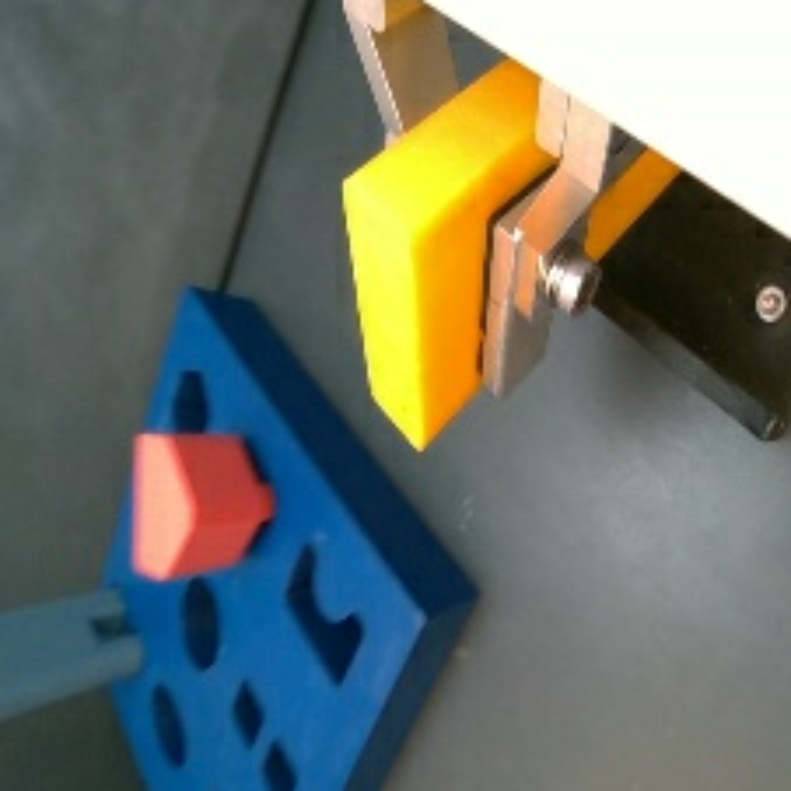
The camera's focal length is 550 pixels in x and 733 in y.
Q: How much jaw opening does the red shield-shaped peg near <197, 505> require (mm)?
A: About 69 millimeters.
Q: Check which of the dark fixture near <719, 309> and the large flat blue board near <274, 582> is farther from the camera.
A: It would be the large flat blue board.
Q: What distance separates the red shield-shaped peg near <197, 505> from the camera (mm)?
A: Looks like 255 millimeters.
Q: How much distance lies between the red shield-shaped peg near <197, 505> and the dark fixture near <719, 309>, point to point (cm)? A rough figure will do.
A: That's roughly 23 centimeters.
